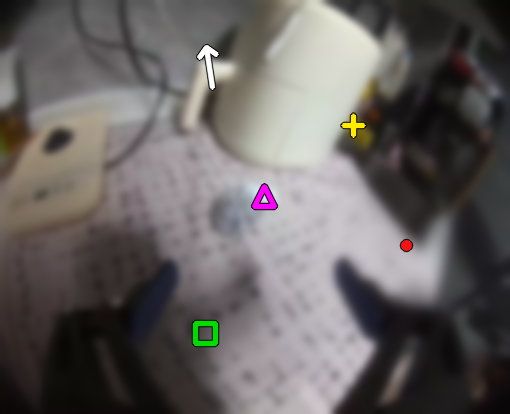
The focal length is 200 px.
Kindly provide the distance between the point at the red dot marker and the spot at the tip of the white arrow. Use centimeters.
54.0cm
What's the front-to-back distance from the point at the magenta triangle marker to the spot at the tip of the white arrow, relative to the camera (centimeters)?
5.2cm
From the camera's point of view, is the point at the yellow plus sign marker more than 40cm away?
Yep
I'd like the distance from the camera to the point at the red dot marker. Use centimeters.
29.5cm
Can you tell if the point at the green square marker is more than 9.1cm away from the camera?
Yep
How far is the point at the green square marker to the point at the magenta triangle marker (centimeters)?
16.0cm
